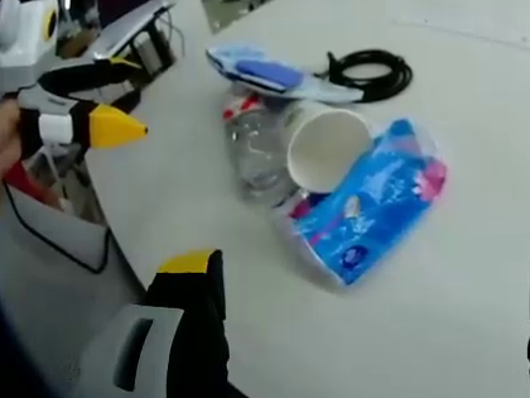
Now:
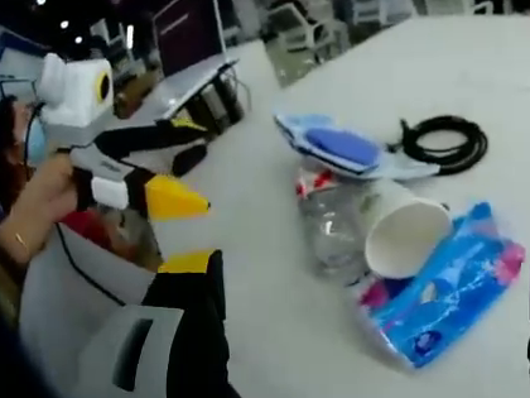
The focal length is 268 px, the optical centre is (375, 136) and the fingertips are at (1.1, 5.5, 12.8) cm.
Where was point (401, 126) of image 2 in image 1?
[328, 58]
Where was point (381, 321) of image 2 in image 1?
[306, 231]
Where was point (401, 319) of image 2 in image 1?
[327, 233]
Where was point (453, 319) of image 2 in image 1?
[379, 233]
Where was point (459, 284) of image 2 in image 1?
[382, 198]
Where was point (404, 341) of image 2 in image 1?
[331, 256]
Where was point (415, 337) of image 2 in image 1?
[342, 252]
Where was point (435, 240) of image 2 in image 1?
[356, 155]
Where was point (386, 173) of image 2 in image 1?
[310, 94]
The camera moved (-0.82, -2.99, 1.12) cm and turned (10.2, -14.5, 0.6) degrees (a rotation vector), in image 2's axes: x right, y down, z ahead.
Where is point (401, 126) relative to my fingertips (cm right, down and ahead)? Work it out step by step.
Match in image 1: (328, 58)
Lens distortion: too large to triangulate
Estimated depth ~ 37.6 cm
Right of the camera ~ 3.8 cm
Down from the camera ~ -1.3 cm
From the fingertips = (right, down, depth) - fingertips = (3.8, -1.3, 37.6) - (1.1, 5.5, 12.8) = (2.7, -6.8, 24.8) cm
Between the fingers? no
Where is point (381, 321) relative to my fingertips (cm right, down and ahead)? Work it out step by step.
Match in image 1: (306, 231)
Lens distortion: too large to triangulate
Estimated depth ~ 14.7 cm
Right of the camera ~ 0.4 cm
Down from the camera ~ 12.3 cm
From the fingertips = (right, down, depth) - fingertips = (0.4, 12.3, 14.7) - (1.1, 5.5, 12.8) = (-0.7, 6.8, 1.9) cm
Between the fingers? no
